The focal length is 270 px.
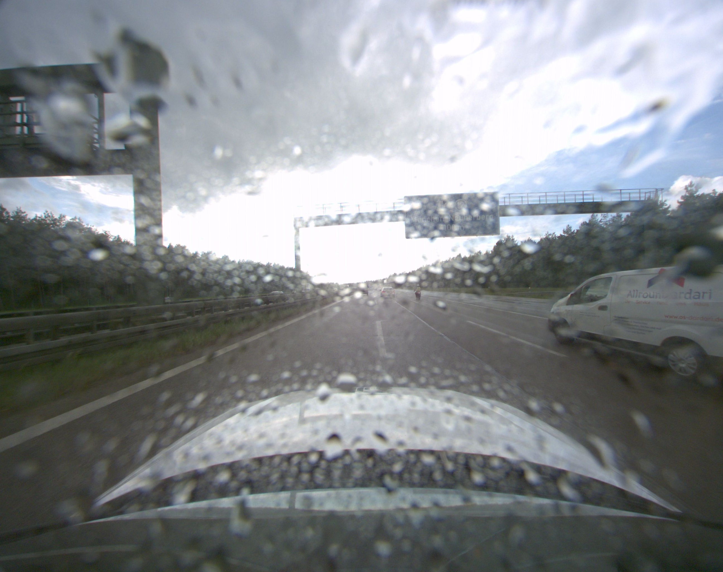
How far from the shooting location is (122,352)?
5494 mm

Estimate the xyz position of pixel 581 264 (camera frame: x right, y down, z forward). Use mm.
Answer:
(29496, -2756, 37176)

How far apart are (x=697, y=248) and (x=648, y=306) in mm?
28701

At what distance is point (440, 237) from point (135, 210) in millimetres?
19494

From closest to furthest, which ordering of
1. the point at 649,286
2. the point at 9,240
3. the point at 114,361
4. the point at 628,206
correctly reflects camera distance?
the point at 649,286
the point at 114,361
the point at 628,206
the point at 9,240

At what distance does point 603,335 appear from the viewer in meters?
5.73

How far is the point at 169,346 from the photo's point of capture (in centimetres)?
617

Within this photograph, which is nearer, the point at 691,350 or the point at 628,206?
the point at 691,350

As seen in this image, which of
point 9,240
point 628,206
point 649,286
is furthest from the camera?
point 9,240

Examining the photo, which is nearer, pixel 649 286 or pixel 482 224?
pixel 649 286

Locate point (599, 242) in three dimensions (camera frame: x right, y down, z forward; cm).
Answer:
(2938, -522, 3420)

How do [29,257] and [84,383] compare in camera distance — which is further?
[29,257]

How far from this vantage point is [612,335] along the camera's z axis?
5.50 m

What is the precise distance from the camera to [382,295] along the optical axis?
34.2 meters

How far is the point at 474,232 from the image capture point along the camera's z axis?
72.8 feet

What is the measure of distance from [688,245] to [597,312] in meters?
28.5

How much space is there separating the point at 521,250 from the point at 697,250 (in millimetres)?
15070

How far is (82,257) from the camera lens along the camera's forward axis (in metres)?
44.0

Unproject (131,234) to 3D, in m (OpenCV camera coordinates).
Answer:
(-6.62, -1.38, 7.60)

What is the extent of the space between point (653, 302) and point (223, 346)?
370 inches

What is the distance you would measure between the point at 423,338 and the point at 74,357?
752 centimetres

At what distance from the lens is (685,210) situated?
27798 millimetres

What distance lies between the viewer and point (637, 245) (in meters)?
31.2
